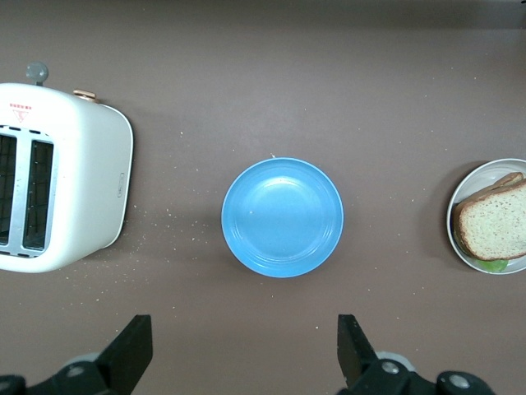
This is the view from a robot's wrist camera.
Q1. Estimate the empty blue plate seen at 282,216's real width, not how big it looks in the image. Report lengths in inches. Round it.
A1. 8 in.

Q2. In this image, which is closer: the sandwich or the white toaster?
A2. The white toaster.

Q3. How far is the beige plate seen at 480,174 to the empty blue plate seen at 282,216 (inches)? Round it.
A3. 14 in.

